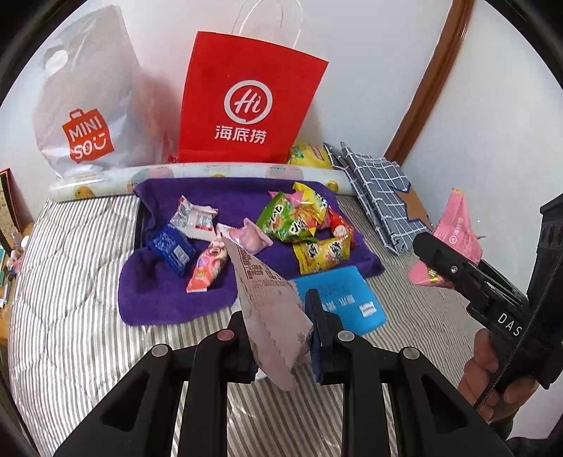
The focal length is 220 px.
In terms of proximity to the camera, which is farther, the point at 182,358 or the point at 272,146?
the point at 272,146

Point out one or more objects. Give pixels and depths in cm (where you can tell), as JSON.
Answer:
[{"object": "purple towel", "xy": [169, 298], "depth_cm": 18.4}, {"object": "blue tissue pack", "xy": [341, 302], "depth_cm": 21.9}, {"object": "white Miniso bag", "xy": [84, 106]}, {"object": "pale pink wrapper", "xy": [271, 309]}, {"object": "white packet", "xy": [193, 219], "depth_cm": 27.1}, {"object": "bed", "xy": [71, 282]}]

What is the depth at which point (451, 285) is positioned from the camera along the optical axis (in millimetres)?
111

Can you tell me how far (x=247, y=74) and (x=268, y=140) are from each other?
5.51 inches

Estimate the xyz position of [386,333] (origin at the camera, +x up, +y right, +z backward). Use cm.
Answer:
(-14.0, 15.1, -27.8)

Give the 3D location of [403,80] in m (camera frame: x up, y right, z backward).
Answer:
(0.507, 0.376, -0.472)

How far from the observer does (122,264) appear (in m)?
0.22

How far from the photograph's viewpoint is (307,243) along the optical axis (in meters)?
0.31

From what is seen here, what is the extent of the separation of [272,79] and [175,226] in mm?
282

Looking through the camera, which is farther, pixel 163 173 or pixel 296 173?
pixel 296 173

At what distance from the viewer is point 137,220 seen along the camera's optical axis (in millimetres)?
232

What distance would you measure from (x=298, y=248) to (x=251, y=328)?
244 mm

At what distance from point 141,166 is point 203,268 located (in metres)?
0.24

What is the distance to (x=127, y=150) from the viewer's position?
0.856 feet

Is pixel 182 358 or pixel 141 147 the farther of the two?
pixel 141 147

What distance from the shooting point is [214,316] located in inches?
8.86

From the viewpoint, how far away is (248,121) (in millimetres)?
344

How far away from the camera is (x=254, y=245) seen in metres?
0.29
